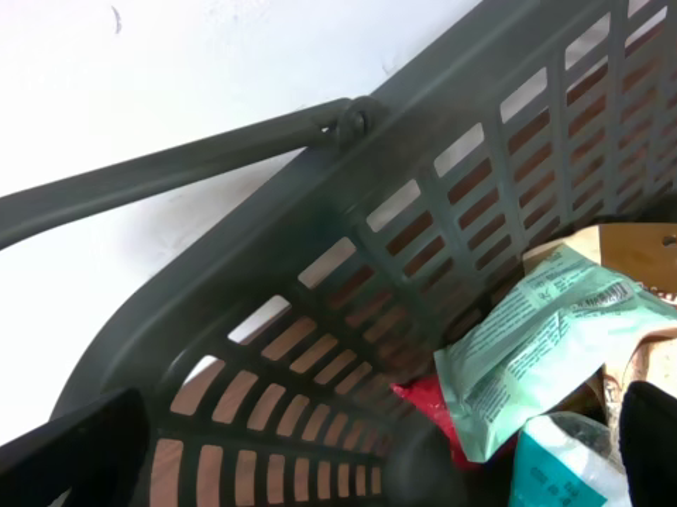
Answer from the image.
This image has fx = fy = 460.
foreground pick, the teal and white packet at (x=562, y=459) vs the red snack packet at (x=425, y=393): teal and white packet
